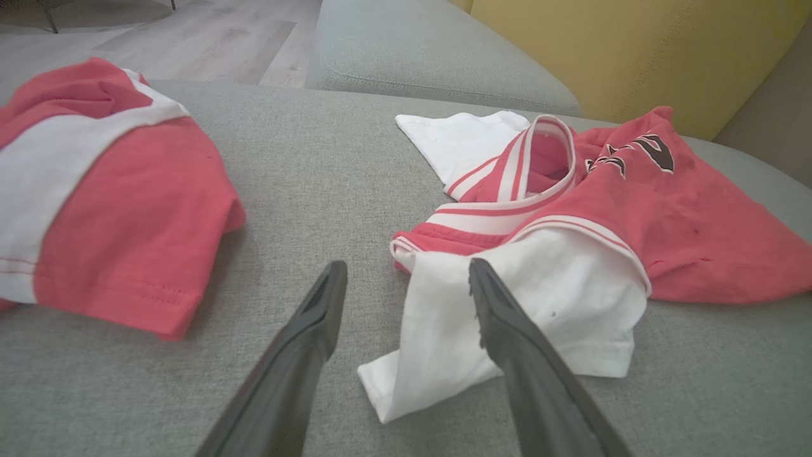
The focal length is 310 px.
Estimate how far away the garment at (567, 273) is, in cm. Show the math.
Physical span ≈ 14.5 cm
Endpoints: (507, 144), (615, 376)
Span in the image = √((615 - 507)² + (376 - 144)²) = 256 px
Depth = focal length × physical span / span in the image = 310 × 14.5 / 256 = 17.6 cm
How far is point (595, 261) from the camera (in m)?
0.141
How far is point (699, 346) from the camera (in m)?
0.174
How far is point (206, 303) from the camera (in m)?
0.141
